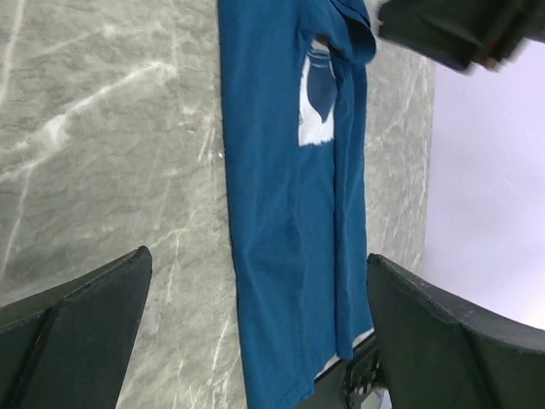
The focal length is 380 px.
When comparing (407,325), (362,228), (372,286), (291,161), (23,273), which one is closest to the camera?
(407,325)

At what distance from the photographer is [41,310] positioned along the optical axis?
0.276 ft

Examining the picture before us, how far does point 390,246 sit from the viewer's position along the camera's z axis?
2.010 ft

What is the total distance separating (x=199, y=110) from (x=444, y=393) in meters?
0.240

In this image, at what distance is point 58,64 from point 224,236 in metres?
0.162

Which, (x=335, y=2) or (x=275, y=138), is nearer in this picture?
(x=275, y=138)

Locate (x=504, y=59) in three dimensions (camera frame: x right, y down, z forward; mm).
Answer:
(179, -111, 292)

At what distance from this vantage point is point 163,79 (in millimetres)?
249

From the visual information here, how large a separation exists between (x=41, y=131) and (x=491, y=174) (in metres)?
0.748

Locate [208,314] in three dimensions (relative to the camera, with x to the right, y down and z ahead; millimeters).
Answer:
(-50, 86, 295)

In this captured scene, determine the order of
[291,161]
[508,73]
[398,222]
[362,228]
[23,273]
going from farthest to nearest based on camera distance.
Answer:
1. [508,73]
2. [398,222]
3. [362,228]
4. [291,161]
5. [23,273]

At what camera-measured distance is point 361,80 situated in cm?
44.5

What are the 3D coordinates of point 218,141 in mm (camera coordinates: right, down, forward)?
(-41, -48, 292)

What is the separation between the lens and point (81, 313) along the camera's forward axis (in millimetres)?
95

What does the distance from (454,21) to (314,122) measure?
15.2cm

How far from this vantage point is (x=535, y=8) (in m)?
0.255

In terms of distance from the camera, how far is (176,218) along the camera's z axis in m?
0.265

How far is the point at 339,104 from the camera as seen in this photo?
1.392ft

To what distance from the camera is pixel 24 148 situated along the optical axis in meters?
0.186

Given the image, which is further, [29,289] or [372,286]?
[29,289]

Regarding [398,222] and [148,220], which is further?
[398,222]

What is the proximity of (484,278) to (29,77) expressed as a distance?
799 mm
